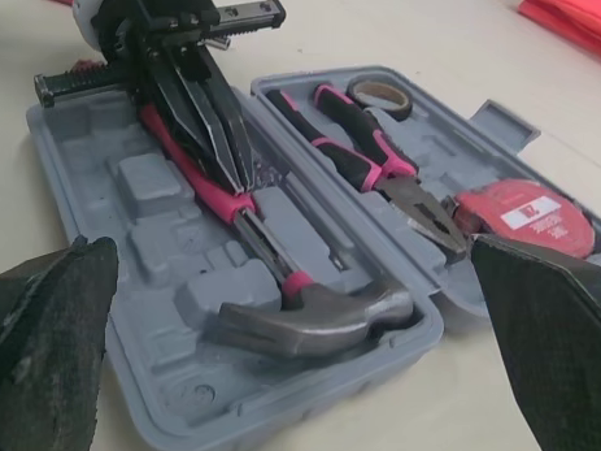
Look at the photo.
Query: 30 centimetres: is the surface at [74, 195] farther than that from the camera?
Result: No
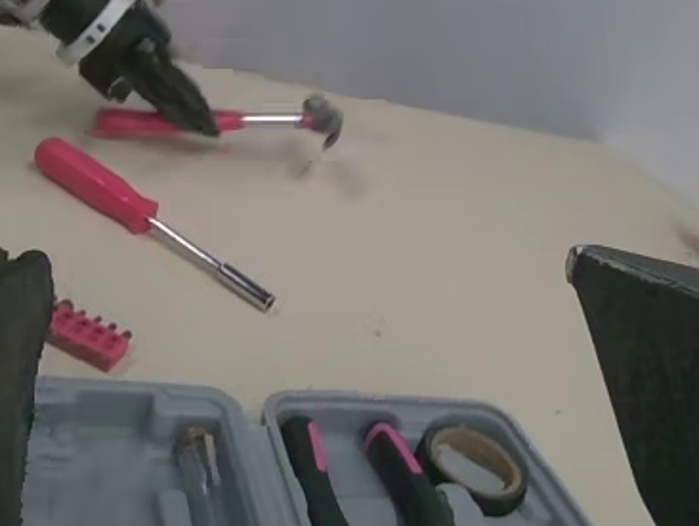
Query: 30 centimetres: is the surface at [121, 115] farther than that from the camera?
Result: Yes
